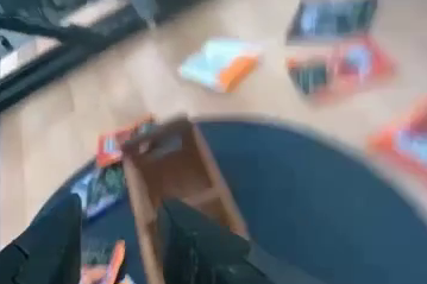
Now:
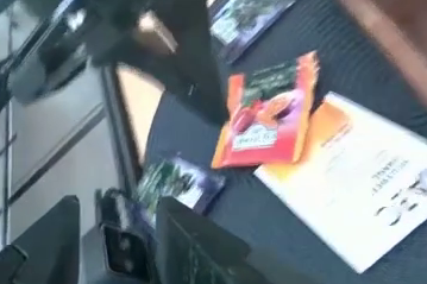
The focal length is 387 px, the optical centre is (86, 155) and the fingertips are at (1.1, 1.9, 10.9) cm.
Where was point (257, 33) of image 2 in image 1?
[97, 211]
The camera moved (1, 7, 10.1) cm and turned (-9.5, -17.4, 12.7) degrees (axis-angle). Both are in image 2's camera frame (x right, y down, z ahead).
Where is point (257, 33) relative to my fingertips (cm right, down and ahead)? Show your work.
Same point in image 1: (97, 211)
Lens distortion: small
With the camera's turn undone = (97, 211) rotated by (9.5, 17.4, -12.7) degrees = (224, 130)
Parallax in y = 130 - 33 = 97 px
Pixels from centre = 130 - 155 = -25 px
Depth = (focal length × move down - pixels from centre × move ahead) / parallax = (387 × 7 - (-25) × 10.1) / 97 = (2709 - (-252.5)) / 97 = 2961.5 / 97 = 30.5 cm
Right of the camera = (x - centre x) × depth / focal length = (257 - 86) × 30.5 / 387 = 13.5 cm
Down from the camera = (y - centre y) × depth / focal length = (33 - 155) × 30.5 / 387 = -9.6 cm
Offset = (right, down, depth) - fingertips = (13.5, -9.6, 30.5) - (1.1, 1.9, 10.9) = (12.4, -11.5, 19.6) cm
Between the fingers? no
